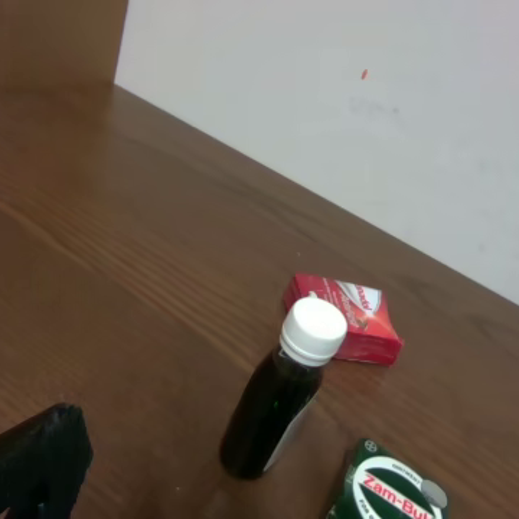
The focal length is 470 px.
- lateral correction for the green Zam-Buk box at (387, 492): right
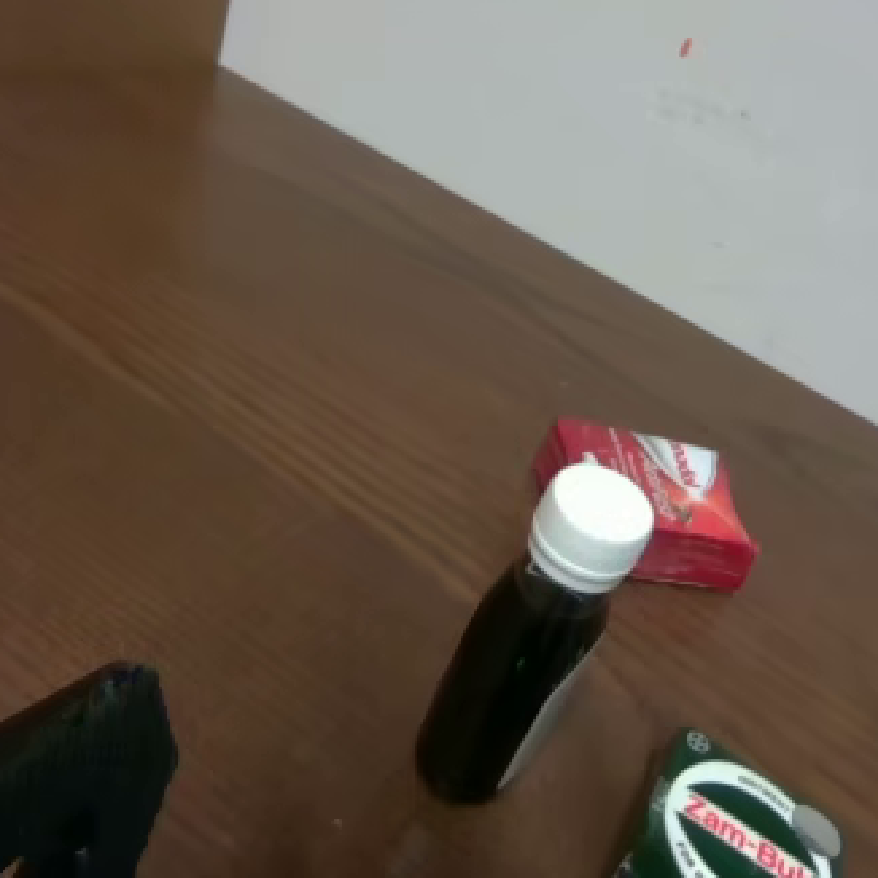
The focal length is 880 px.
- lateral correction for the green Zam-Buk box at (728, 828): right
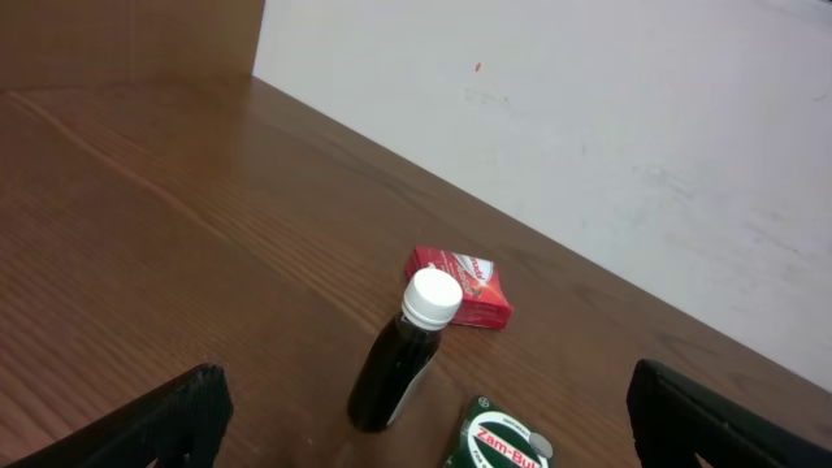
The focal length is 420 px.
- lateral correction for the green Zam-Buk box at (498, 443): right
